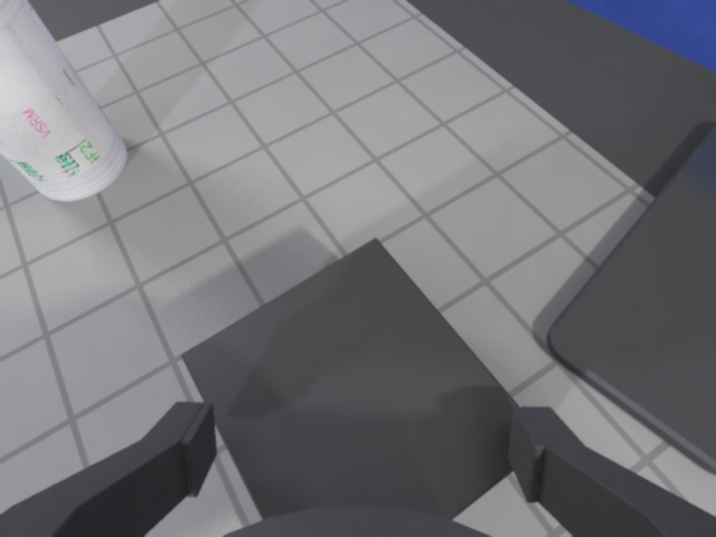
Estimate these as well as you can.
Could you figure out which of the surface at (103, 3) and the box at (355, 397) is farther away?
the surface at (103, 3)
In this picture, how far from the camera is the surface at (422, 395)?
13.6 cm
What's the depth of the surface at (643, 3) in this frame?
49.8 cm
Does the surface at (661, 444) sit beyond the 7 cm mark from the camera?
yes
